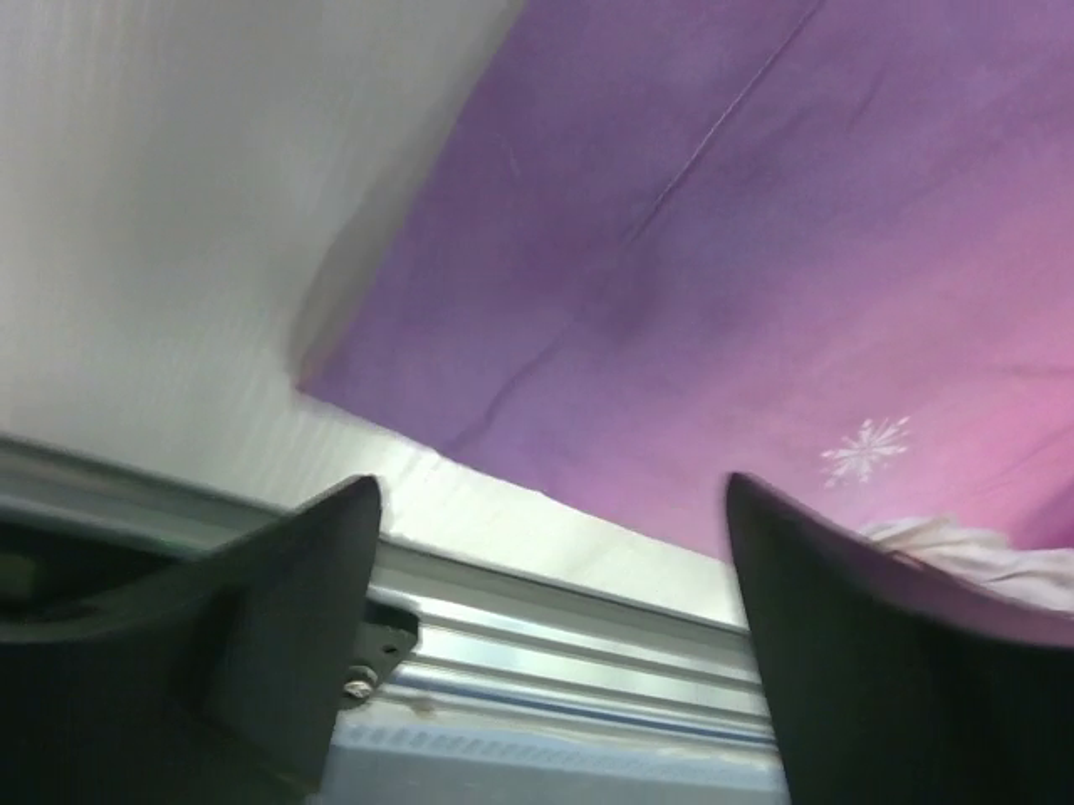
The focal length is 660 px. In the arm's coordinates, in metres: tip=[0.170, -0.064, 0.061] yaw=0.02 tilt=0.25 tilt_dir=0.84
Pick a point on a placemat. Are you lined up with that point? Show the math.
Placemat: pixel (757, 285)
Going straight down, the gripper lands at: (522, 368)
Gap right in the image ≈ 0.064 m
Gap up in the image ≈ 0.021 m
Image right, in the arm's axes = (cos(yaw), sin(yaw)) = (cos(0.02), sin(0.02)) = (1.000, 0.020)
Image up, in the arm's axes = (-sin(yaw), cos(yaw)) = (-0.020, 1.000)
Move = gap right × image right + gap up × image up = 0.064 × (1.000, 0.020) + 0.021 × (-0.020, 1.000) = (0.064, 0.022) m
Goal = tip + move = (0.170, -0.064) + (0.064, 0.022) = (0.234, -0.042) m
Length of the move = √(0.064² + 0.022²) = 0.068 m
Lined up (within 0.02 m)? 0.068 ≥ 0.02, so no
